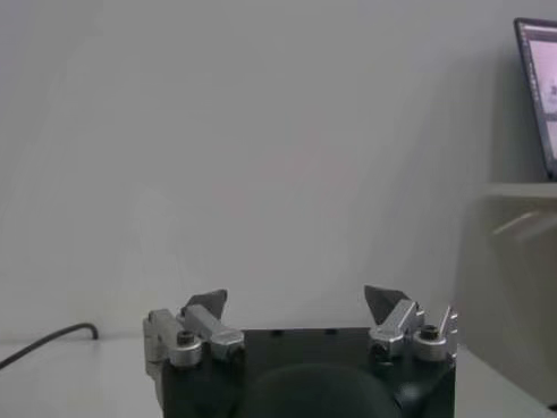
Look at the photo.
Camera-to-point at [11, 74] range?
Approx. 498 millimeters.
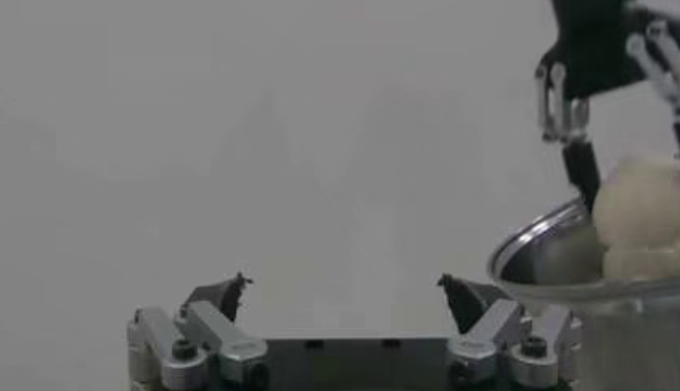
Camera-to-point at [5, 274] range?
Approx. 560 millimeters.
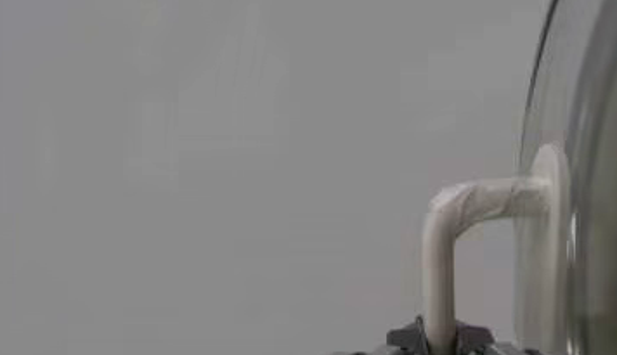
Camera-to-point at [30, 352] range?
Approx. 563 millimeters.
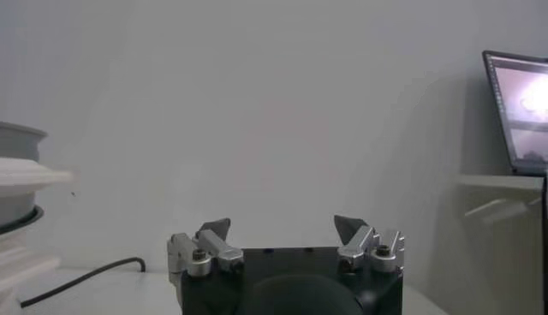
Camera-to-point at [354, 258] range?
Approx. 139 millimeters.
